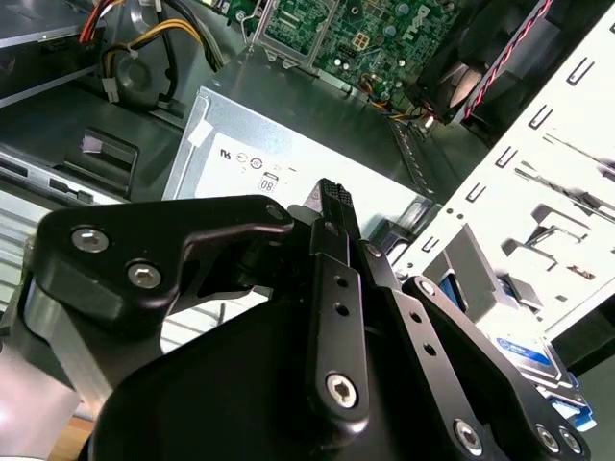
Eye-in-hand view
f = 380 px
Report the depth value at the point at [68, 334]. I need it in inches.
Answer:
I'd estimate 2.7 inches.
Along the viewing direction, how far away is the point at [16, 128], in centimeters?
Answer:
About 24.7 centimeters from the camera.
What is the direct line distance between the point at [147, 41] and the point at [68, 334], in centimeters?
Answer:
They're about 24.5 centimeters apart.
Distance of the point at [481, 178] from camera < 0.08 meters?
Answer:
no
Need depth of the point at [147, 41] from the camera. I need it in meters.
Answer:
It's roughly 0.255 meters from the lens.
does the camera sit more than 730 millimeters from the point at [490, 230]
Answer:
no
